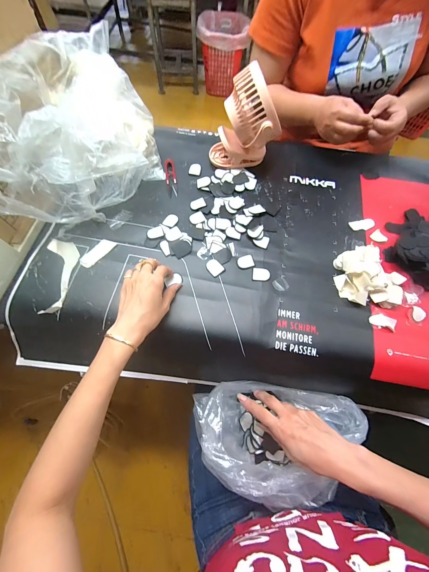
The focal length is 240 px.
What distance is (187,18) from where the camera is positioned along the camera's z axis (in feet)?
4.81

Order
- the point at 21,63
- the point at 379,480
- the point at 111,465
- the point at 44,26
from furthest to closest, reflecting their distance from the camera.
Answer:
1. the point at 44,26
2. the point at 111,465
3. the point at 21,63
4. the point at 379,480

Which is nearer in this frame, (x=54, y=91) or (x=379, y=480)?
(x=379, y=480)

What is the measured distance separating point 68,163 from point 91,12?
2.32 m

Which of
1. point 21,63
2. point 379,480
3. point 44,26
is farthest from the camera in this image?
point 44,26

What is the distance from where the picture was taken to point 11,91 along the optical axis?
360 millimetres

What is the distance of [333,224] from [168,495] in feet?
3.63

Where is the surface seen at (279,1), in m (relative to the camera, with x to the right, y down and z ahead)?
(0.125, -0.553, 0.465)

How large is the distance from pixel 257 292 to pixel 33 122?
45.0 centimetres

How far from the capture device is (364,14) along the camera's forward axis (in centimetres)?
45.8

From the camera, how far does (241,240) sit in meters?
0.47

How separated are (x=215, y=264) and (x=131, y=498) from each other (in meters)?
0.97

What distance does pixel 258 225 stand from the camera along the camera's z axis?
471 millimetres

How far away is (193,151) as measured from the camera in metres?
0.56

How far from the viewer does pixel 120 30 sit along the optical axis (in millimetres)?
1965

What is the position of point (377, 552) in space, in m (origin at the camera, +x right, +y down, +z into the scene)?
(0.147, 0.241, 0.216)

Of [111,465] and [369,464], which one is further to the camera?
[111,465]

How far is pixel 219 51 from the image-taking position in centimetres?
153.5

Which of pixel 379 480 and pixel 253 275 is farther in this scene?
pixel 253 275

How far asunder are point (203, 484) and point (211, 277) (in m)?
0.38

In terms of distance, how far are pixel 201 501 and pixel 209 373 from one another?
0.718ft

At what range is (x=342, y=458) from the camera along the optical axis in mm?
308

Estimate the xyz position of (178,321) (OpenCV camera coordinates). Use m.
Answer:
(-0.061, 0.060, 0.408)
